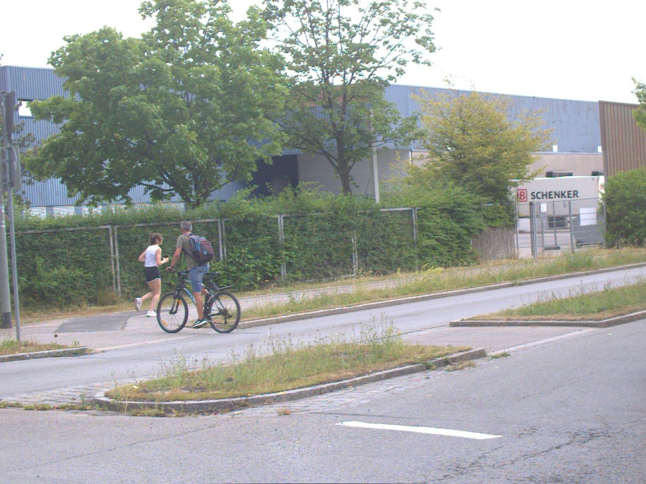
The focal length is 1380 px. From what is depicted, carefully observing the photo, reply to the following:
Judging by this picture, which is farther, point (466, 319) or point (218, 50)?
point (218, 50)

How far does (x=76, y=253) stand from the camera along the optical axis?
96.5ft

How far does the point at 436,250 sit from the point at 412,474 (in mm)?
29576

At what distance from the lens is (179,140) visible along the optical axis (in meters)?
33.3

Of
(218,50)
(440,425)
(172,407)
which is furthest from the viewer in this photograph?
(218,50)

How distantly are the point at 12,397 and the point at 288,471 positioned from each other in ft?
21.8

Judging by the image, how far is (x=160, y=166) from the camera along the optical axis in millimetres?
32160

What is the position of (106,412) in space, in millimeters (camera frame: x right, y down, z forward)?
(-2083, 1633, 13306)

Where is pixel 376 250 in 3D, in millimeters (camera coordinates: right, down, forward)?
(1403, 225, 36144)

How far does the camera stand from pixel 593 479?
331 inches

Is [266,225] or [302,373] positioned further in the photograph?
[266,225]

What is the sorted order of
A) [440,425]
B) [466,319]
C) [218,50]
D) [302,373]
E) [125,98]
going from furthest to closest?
[218,50] → [125,98] → [466,319] → [302,373] → [440,425]

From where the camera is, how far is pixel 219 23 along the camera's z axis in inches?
1315

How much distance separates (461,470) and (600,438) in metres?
1.61

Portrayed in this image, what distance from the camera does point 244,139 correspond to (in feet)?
113

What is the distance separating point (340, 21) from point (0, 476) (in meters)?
28.7

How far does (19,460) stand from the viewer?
1030 centimetres

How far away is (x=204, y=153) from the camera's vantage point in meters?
31.8

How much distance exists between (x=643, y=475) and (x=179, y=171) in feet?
84.8

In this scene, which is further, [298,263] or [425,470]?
[298,263]

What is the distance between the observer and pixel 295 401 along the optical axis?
42.9ft

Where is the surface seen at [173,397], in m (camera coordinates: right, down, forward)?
(-1.44, 1.49, 13.34)

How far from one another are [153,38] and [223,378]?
71.9 feet
